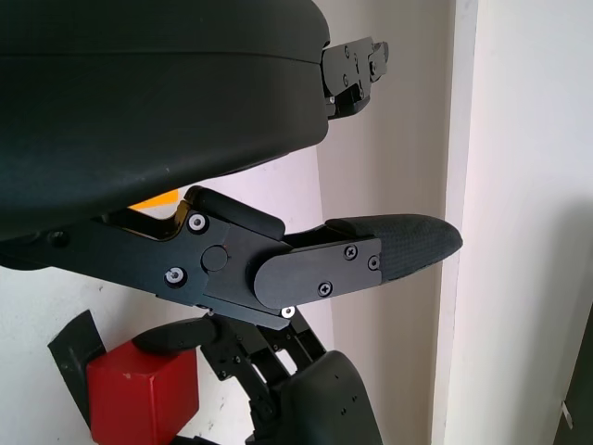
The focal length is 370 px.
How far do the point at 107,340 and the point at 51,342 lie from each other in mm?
23

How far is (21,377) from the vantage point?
4.08 inches

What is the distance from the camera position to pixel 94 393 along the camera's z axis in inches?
4.86

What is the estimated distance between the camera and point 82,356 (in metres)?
0.122

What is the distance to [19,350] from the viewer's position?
103mm

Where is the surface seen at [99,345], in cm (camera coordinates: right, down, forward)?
(-7.1, 4.5, 12.9)

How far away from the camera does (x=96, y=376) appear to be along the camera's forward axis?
0.122 metres

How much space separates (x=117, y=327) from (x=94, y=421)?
0.032 metres

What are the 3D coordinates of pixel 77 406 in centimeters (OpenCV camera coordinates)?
(-7.3, 6.2, 12.0)

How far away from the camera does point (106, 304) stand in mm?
134

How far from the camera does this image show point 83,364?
122mm

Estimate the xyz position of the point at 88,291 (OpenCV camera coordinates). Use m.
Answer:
(-0.073, 0.025, 0.126)

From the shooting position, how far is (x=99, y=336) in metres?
0.130

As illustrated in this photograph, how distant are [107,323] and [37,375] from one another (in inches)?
1.11

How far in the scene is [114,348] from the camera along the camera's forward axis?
0.136m
